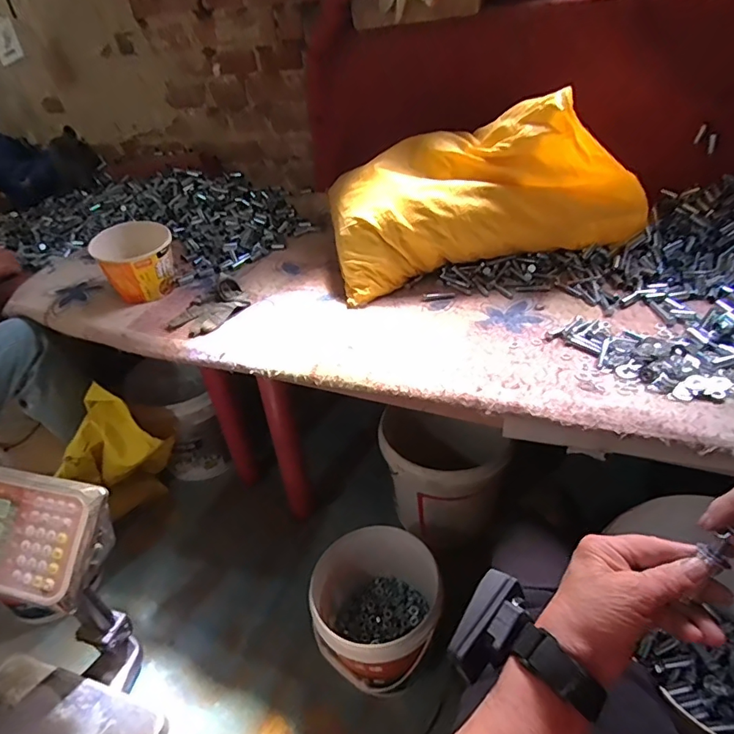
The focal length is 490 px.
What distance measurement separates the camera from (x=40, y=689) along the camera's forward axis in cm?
79.6

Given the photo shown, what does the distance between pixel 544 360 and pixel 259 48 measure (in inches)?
37.72

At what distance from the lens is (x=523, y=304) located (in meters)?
0.83

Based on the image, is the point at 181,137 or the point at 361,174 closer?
the point at 361,174

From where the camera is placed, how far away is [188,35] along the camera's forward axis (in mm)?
1153

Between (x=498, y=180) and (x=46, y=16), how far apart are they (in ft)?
4.13

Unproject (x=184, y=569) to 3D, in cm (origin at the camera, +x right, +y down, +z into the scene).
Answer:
(-38.9, 43.3, 103.7)

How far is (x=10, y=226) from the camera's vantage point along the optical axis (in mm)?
1348

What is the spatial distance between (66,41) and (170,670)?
151.8 centimetres

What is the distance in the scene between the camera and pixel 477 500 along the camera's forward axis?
0.91m

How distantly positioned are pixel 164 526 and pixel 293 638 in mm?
416

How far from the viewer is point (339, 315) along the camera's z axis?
865 mm

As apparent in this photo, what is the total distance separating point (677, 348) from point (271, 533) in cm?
88.1

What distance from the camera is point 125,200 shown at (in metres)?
1.31

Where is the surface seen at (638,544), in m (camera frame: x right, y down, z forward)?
(0.190, 0.124, 0.340)

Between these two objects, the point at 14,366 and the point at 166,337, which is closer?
the point at 166,337

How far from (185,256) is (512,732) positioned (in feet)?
3.61

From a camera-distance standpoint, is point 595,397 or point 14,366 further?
point 14,366

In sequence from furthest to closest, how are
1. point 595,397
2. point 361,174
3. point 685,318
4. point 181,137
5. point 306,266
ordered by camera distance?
point 181,137 → point 306,266 → point 361,174 → point 685,318 → point 595,397

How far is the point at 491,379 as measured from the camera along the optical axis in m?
0.67

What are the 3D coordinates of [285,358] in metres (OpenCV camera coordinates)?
(-0.130, -0.013, 0.775)

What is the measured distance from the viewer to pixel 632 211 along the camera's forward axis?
0.84m

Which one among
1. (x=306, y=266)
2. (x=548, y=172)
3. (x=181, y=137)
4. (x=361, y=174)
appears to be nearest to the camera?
(x=548, y=172)
